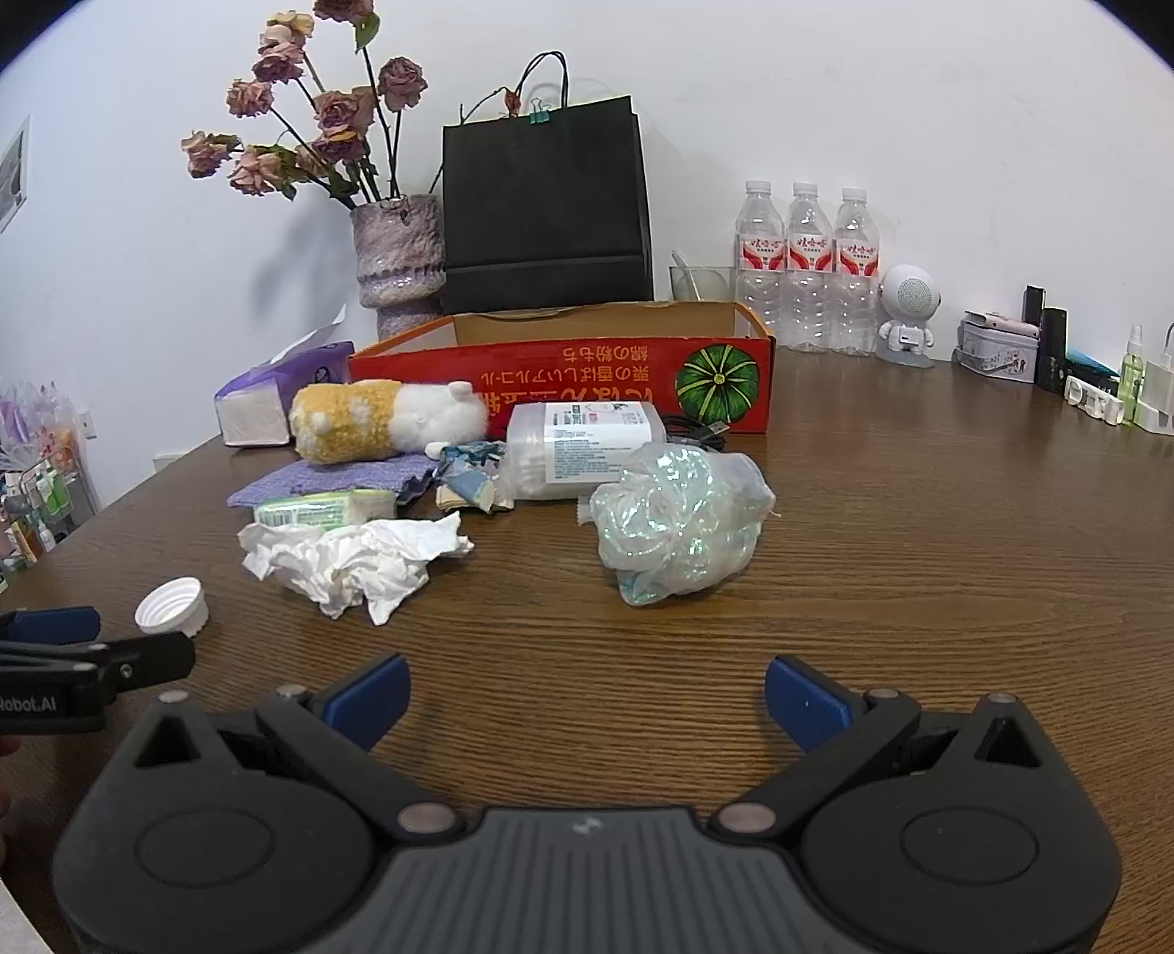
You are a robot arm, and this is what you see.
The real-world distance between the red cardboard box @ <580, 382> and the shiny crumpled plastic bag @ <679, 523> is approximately eight inches.
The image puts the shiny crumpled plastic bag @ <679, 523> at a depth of eight inches.
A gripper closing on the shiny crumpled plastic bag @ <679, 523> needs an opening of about three inches.
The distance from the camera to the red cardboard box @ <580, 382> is fifteen inches.
